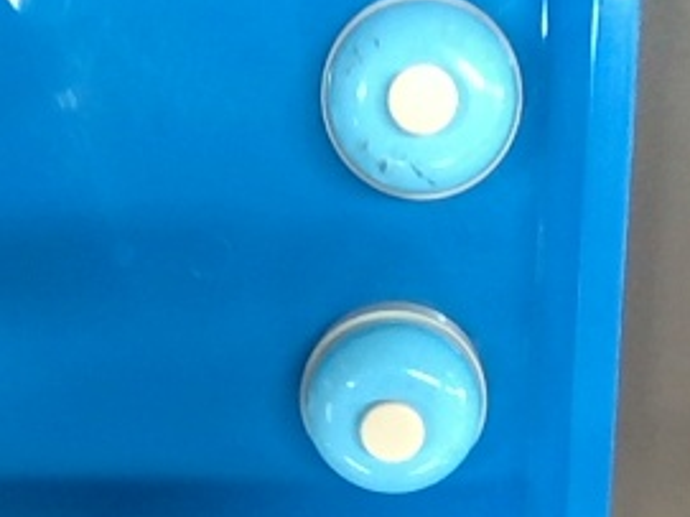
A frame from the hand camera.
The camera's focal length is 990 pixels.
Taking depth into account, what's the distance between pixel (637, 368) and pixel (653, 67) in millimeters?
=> 103 mm
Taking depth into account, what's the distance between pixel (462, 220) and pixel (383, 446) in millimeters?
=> 82 mm
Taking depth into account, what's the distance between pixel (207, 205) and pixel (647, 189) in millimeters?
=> 149 mm
